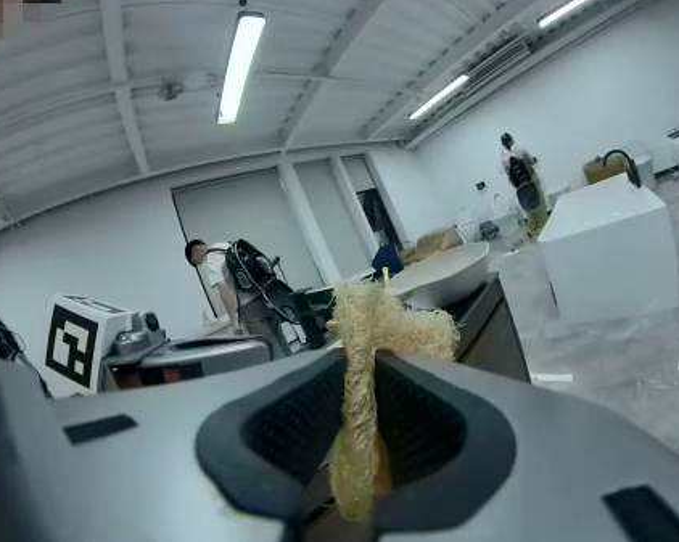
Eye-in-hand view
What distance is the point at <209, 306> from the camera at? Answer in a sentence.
Measured from the camera, the point at <209, 306> is 9.5 feet away.

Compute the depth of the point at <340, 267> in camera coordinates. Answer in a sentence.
In this image, the depth of the point at <340, 267> is roughly 12.8 feet.

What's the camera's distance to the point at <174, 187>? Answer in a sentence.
Looking through the camera, the point at <174, 187> is about 9.1 feet away.

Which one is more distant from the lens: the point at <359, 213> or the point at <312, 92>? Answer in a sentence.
Between the point at <359, 213> and the point at <312, 92>, the object deeper in the scene is the point at <359, 213>.

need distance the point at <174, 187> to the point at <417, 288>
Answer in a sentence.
The vector from the point at <174, 187> to the point at <417, 288> has a length of 11.2 feet.

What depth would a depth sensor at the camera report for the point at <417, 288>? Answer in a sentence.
The point at <417, 288> sits 1.9 feet from the camera.

